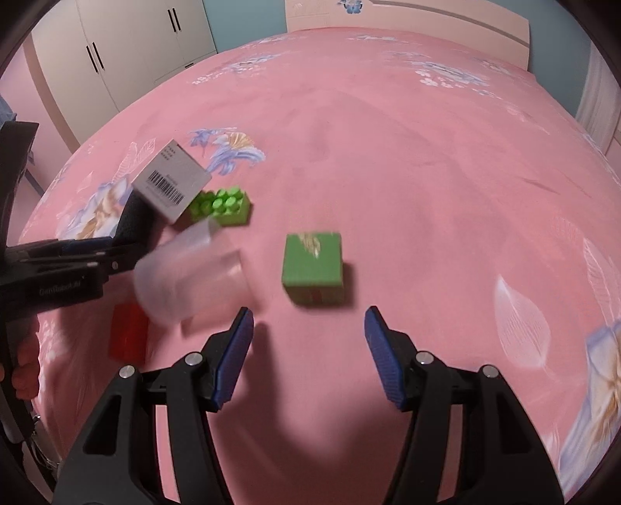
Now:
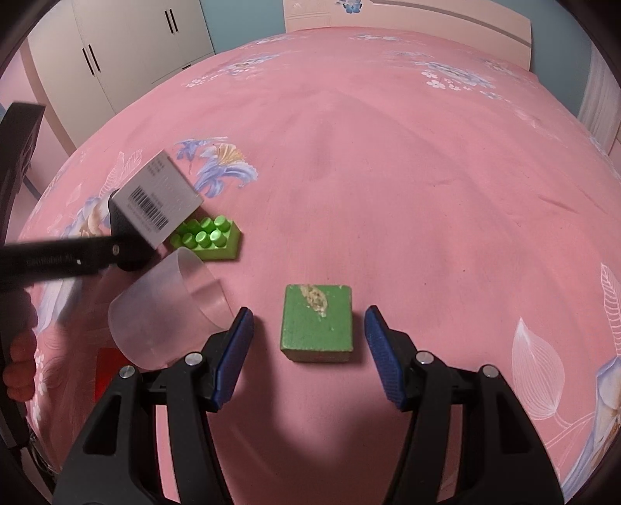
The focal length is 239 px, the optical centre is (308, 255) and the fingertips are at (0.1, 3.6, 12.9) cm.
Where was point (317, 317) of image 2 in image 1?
[312, 255]
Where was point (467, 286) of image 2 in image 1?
[448, 244]
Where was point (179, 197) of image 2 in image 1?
[193, 177]
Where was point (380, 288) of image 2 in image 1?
[368, 244]
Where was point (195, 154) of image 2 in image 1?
[208, 141]
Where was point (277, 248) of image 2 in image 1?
[282, 214]
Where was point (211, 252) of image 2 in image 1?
[226, 218]
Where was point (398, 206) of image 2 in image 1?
[387, 182]
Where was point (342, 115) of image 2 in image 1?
[339, 110]
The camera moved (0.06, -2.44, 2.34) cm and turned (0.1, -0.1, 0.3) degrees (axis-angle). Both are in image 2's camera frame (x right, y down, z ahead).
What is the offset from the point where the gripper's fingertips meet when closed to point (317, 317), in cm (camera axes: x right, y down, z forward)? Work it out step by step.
Match in image 1: (312, 255)
Lens distortion: small
With the camera's turn undone = (312, 255) rotated by (-0.1, 0.1, -0.3) degrees = (312, 255)
Parallax in y = 255 − 317 = -62 px
Pixels from centre = 255 − 255 = 0 px
Depth = (focal length × move down − pixels from centre × move ahead) / parallax = (239 × (-2.44) − 0 × 2.34) / (-62) = (-583.16 − 0) / (-62) = -583.16 / (-62) = 9.4 cm
Right of the camera = (x − centre x) × depth / focal length = (317 − 308) × 9.4 / 239 = 0.4 cm
Down from the camera = (y − centre y) × depth / focal length = (317 − 255) × 9.4 / 239 = 2.4 cm
From the fingertips = (right, down, depth) − fingertips = (0.4, 2.4, 9.4) − (0.1, 3.6, 12.9) = (0.3, -1.2, -3.5) cm
Between the fingers? no
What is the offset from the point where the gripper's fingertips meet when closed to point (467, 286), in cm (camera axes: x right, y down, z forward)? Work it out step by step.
Match in image 1: (448, 244)
Lens distortion: too large to triangulate
Depth by eye ≈ 11.4 cm
Right of the camera ≈ 9.2 cm
Down from the camera ≈ 1.8 cm
From the fingertips = (right, down, depth) − fingertips = (9.2, 1.8, 11.4) − (0.1, 3.6, 12.9) = (9.1, -1.8, -1.5) cm
Between the fingers? no
